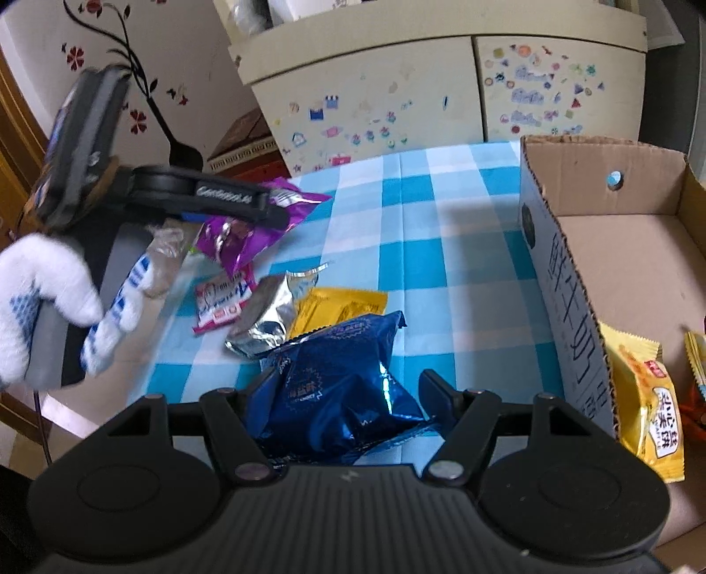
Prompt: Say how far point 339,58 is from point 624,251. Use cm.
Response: 33.6

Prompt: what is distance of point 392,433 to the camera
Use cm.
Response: 11.5

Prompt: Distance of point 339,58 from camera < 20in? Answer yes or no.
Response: Yes.

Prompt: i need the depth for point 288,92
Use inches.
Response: 12.8

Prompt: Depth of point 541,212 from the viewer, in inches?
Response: 7.2

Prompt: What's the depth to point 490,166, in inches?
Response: 12.5

